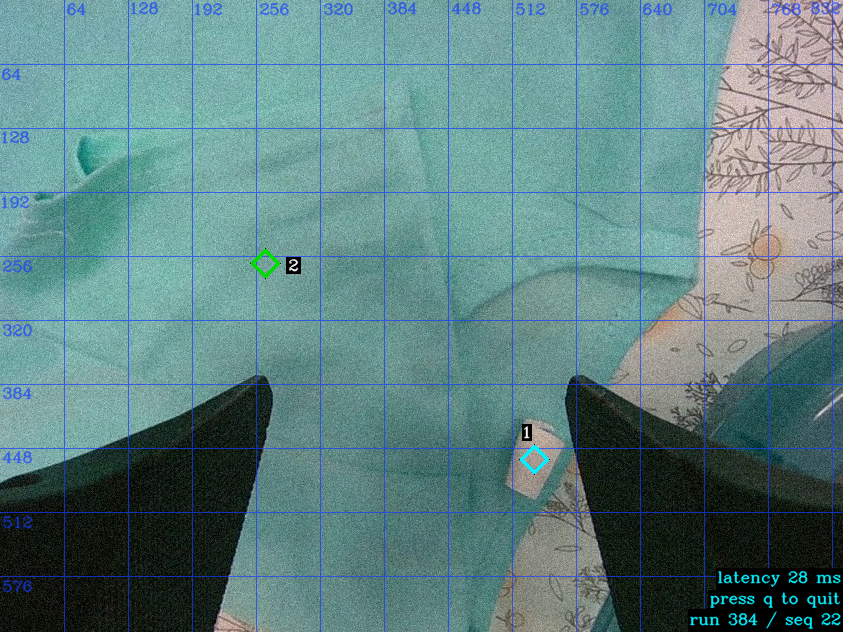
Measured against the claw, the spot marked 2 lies left.
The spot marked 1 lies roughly 0.071 m from the fingertips.
